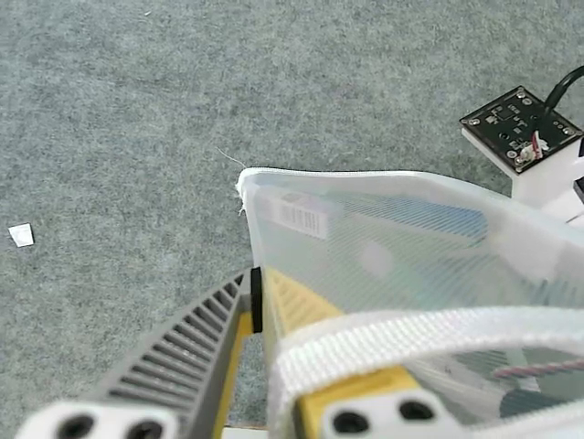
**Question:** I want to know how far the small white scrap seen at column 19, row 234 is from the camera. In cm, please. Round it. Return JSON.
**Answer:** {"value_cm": 27}

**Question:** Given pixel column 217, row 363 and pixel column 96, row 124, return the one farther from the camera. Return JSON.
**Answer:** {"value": "pixel column 96, row 124"}

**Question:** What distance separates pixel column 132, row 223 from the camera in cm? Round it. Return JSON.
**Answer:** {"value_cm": 28}

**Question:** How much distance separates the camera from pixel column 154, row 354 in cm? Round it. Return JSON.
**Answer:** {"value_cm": 9}

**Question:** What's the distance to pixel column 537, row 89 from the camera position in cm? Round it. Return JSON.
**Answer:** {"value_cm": 32}

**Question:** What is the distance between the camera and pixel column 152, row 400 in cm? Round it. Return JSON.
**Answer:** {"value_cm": 8}

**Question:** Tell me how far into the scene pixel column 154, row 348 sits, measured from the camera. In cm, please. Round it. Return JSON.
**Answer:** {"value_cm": 9}

